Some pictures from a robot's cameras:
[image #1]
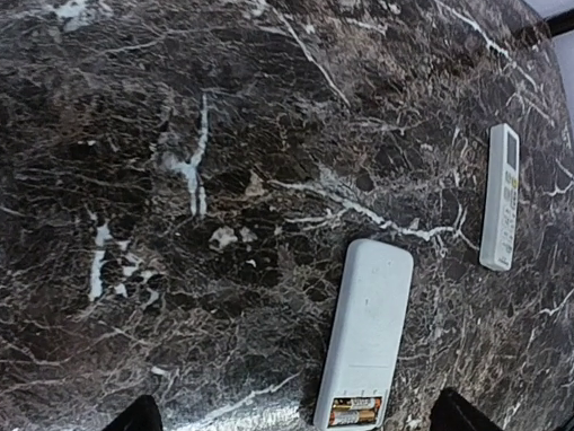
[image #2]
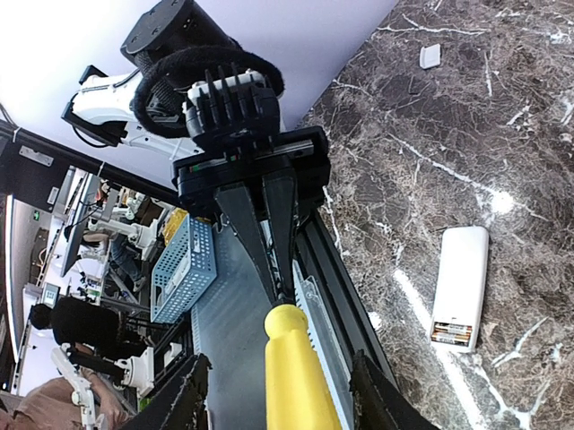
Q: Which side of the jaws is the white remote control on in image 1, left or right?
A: right
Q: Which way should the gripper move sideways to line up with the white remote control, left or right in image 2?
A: right
